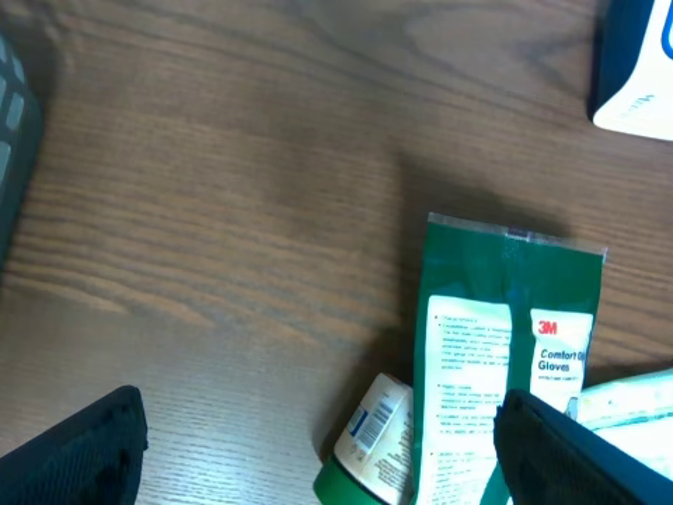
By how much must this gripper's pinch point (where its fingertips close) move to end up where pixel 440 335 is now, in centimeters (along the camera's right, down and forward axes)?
(6.0, 1.0, 14.7)

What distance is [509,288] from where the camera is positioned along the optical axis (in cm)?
26.4

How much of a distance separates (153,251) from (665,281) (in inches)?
15.00

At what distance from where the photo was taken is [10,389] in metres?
0.291

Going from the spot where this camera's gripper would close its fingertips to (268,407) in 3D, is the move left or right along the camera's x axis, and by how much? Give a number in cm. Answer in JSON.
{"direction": "left", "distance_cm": 4.2}

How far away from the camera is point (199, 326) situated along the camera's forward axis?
310 mm

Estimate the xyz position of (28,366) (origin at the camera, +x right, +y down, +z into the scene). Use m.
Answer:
(-0.206, 0.077, 0.294)

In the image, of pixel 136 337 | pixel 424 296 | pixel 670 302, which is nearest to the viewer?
pixel 424 296

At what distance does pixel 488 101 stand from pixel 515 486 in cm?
32.4

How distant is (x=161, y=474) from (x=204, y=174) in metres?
0.207

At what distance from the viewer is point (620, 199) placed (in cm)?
35.9

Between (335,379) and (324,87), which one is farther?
(324,87)

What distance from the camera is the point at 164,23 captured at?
1.102 ft

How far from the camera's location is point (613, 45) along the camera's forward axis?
0.347 metres

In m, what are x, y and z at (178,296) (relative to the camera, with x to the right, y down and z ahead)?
(-0.110, 0.031, 0.311)

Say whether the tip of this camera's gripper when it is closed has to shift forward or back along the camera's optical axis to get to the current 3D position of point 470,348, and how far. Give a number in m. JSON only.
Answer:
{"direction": "forward", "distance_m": 0.151}

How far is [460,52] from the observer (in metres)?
0.360

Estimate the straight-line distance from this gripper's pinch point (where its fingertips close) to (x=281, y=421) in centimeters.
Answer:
23.1

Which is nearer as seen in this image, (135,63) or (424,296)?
(424,296)

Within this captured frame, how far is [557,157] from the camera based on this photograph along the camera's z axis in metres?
0.357

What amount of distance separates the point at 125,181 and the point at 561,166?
0.326m

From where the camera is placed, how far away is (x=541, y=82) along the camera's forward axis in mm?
365

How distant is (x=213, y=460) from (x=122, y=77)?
0.279m

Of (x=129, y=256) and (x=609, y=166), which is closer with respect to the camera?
(x=129, y=256)

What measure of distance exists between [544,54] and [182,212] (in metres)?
0.308

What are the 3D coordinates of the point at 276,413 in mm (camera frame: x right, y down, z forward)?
(-41, 110, 309)

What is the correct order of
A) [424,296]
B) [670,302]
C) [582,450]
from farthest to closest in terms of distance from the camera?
[670,302], [424,296], [582,450]
